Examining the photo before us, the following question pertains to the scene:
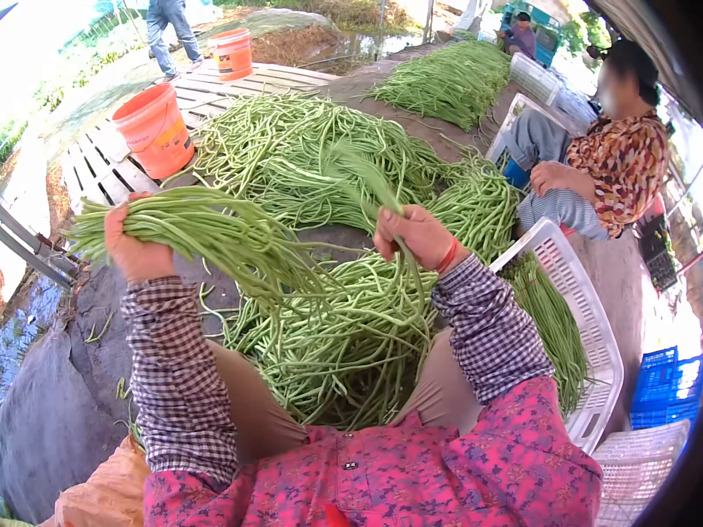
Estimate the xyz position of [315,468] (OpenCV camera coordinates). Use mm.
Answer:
(-29, 217, 223)

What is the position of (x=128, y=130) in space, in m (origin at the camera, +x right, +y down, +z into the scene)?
(-0.839, -0.524, 0.674)

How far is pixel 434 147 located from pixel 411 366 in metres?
1.01

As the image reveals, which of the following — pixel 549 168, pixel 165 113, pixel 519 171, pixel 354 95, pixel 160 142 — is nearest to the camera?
pixel 549 168

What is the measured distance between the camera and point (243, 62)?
1433 millimetres

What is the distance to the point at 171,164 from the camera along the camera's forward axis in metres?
0.94

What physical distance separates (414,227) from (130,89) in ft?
11.27

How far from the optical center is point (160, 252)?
0.24 m

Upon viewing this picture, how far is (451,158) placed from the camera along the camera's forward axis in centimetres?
117.0

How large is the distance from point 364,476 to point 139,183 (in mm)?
1402

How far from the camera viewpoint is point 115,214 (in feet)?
0.64

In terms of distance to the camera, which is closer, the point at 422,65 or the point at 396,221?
the point at 396,221

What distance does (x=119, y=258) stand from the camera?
202 mm

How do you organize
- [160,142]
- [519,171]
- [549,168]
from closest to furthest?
[549,168]
[160,142]
[519,171]

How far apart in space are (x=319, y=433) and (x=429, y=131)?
1.35 metres

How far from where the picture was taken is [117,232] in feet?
0.66

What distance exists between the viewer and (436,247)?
12.57 inches

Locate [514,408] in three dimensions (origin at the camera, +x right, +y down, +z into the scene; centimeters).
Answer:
(17.8, 15.0, 21.6)

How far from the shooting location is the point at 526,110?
2.501 ft

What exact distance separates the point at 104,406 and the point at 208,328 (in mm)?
489

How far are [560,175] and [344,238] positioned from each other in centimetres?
66.8

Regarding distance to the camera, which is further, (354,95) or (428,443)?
(354,95)

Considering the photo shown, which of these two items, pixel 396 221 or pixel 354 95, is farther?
pixel 354 95
